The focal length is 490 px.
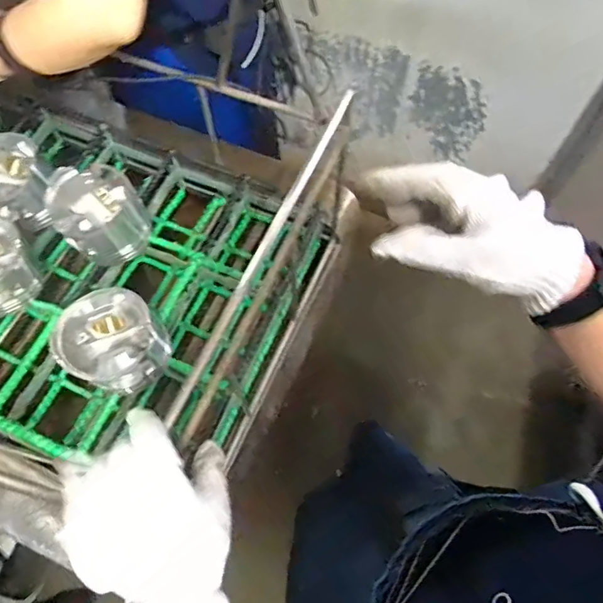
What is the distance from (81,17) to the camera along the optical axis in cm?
54.4

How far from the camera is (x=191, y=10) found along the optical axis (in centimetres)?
67.7

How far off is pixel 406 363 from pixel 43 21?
127.9 cm

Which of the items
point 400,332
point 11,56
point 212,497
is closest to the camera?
point 212,497

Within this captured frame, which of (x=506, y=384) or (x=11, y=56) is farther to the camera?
(x=506, y=384)

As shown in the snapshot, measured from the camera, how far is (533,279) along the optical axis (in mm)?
339

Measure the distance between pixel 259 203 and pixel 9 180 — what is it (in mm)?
380

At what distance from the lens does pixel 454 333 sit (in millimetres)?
1432

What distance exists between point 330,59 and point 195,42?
608 millimetres

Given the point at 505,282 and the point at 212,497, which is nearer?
the point at 505,282

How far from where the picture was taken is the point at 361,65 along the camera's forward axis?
1.218 m

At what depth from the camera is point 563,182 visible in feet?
5.152

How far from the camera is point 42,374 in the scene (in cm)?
68.1

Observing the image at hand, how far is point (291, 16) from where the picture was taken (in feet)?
3.514

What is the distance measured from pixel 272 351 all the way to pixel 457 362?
87.2 cm

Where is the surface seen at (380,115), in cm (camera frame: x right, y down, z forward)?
(21.5, -50.4, 132.9)

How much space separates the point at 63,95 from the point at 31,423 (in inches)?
21.87

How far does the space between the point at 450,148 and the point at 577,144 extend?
0.363 m

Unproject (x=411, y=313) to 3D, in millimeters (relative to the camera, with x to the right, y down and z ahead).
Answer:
(334, 35, 1491)

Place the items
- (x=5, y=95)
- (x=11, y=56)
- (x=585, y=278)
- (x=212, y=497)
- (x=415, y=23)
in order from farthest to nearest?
(x=415, y=23)
(x=5, y=95)
(x=11, y=56)
(x=212, y=497)
(x=585, y=278)

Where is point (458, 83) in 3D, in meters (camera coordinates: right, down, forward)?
(0.367, -0.509, 1.147)

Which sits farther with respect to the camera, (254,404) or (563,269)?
(254,404)

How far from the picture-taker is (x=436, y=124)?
1273 mm
